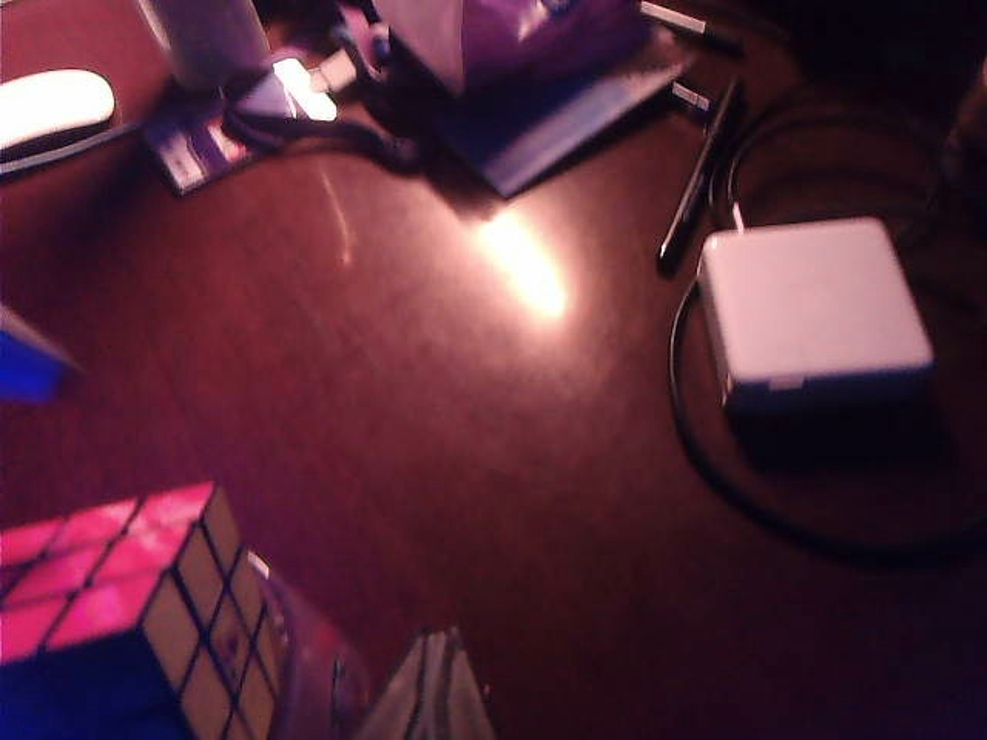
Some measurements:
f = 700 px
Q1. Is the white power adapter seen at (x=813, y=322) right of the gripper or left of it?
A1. Relative to my fingers, the white power adapter seen at (x=813, y=322) is on my right.

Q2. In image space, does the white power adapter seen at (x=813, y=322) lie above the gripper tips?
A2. Yes.

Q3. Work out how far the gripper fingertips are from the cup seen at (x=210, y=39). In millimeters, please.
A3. The distance separating the cup seen at (x=210, y=39) from the fingertips is 433 mm.

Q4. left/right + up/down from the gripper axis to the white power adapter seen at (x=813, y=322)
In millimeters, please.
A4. The in-plane displacement from the gripper axis to the white power adapter seen at (x=813, y=322) amounts to 132 mm right and 53 mm down.

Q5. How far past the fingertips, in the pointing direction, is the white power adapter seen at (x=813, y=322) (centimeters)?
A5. The approach-axis offset between the TCP and the white power adapter seen at (x=813, y=322) is 19.5 cm.

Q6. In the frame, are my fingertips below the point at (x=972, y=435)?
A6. Yes.

